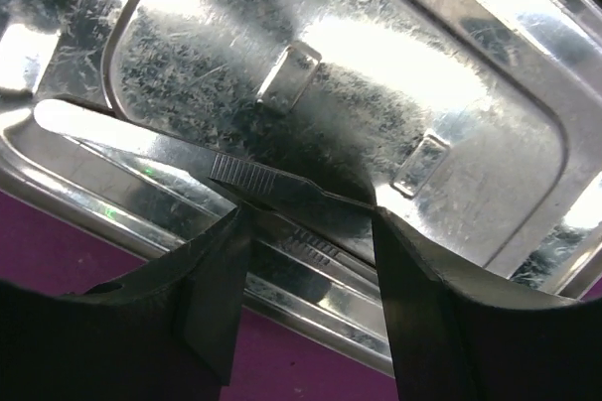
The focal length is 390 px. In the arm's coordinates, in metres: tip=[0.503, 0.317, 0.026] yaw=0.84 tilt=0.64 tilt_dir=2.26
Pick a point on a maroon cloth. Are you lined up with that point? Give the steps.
Maroon cloth: pixel (39, 252)
Spot straight below the gripper: (310, 212)
Gap right in the image ≈ -0.103 m
Gap up in the image ≈ -0.013 m
Image right, in the arm's axes = (cos(yaw), sin(yaw)) = (cos(0.84), sin(0.84)) = (0.667, 0.745)
Image up, in the arm's axes = (-sin(yaw), cos(yaw)) = (-0.745, 0.667)
Move = gap right * image right + gap up * image up = -0.103 * (0.667, 0.745) + (-0.013) * (-0.745, 0.667) = (-0.059, -0.085) m
New position = tip + move = (0.503, 0.317) + (-0.059, -0.085) = (0.444, 0.232) m
Distance to move = sqrt((-0.059)^2 + (-0.085)^2) = 0.103 m
Lined up (within 0.02 m)? 0.103 >= 0.02, so no
